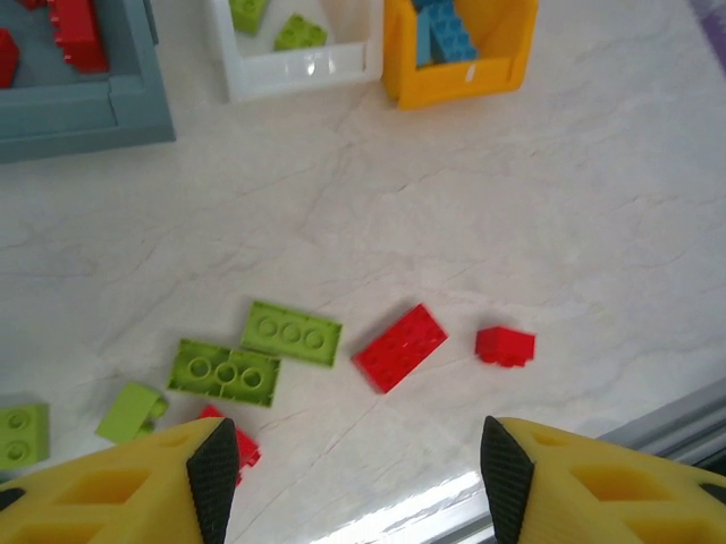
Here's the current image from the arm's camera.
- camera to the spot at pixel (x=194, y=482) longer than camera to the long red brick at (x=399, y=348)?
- No
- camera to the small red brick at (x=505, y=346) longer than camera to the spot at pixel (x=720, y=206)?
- No
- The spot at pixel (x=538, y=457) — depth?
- 7.0 cm
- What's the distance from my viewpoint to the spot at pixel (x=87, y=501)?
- 6.7 cm
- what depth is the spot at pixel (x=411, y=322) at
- 31.5 cm
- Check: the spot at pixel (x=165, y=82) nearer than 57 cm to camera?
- Yes
